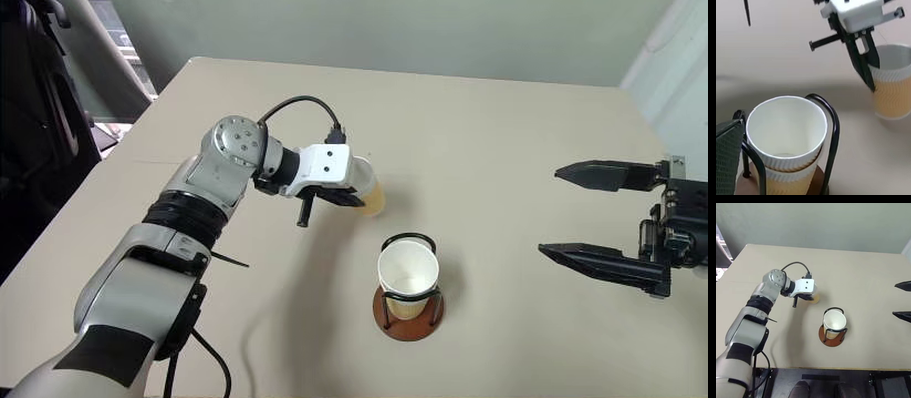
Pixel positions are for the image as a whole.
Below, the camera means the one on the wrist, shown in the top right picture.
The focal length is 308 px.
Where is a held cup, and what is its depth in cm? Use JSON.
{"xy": [894, 80], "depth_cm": 38.0}
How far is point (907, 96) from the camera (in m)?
0.40
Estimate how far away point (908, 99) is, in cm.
40.4
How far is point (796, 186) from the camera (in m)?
0.29
